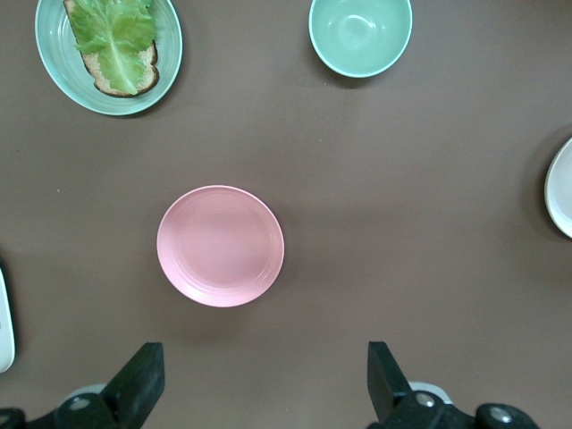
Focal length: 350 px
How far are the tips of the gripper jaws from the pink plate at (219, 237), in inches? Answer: About 16.1 inches straight-line.
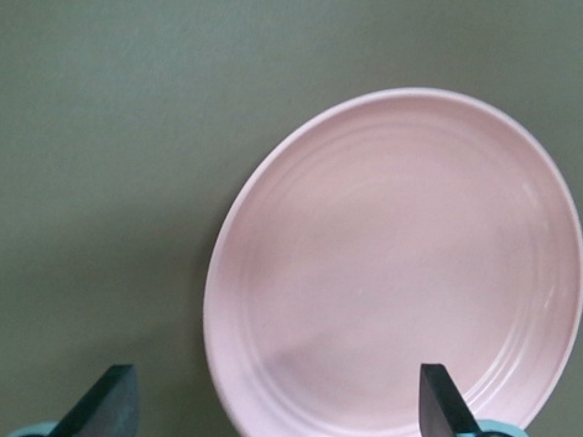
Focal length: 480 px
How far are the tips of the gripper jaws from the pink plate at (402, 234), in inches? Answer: About 4.3 inches straight-line.
